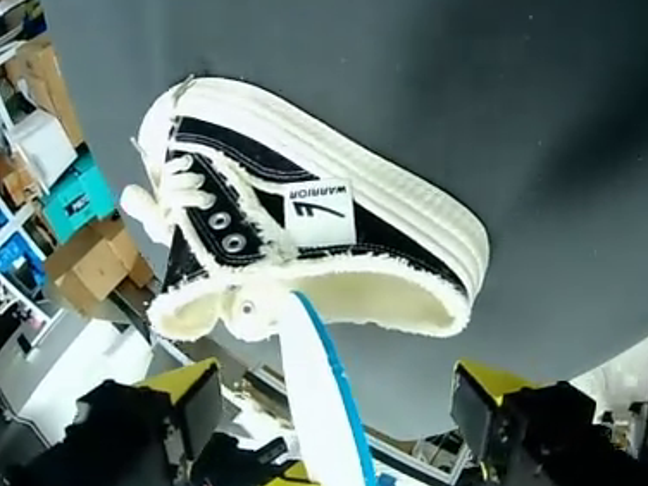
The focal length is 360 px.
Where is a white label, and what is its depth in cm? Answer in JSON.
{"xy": [319, 219], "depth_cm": 17.2}
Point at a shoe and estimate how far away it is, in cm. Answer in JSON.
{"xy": [269, 205], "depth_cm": 18.3}
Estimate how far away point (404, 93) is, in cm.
16.3
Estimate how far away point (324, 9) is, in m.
0.152
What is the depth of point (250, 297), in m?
0.215
